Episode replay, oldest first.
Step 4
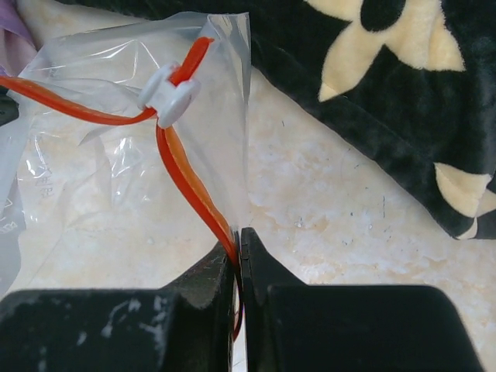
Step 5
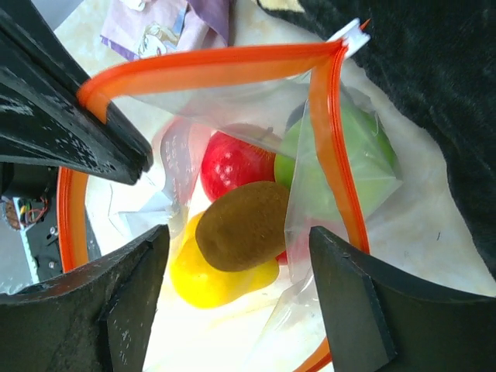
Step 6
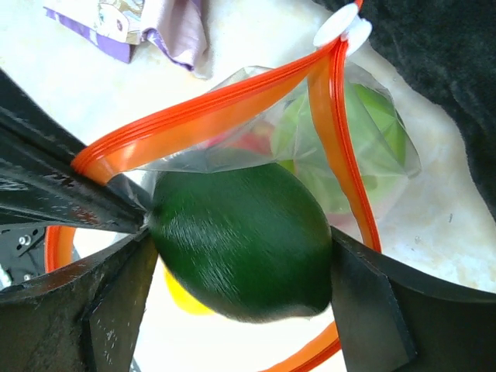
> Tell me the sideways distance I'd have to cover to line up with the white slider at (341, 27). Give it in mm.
Right: 33 mm.
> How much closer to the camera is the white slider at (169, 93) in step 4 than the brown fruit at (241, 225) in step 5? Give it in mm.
87 mm.
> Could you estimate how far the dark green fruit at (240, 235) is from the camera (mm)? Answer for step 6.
106 mm.
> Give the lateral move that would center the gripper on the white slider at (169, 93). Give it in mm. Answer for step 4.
Left: 21 mm.
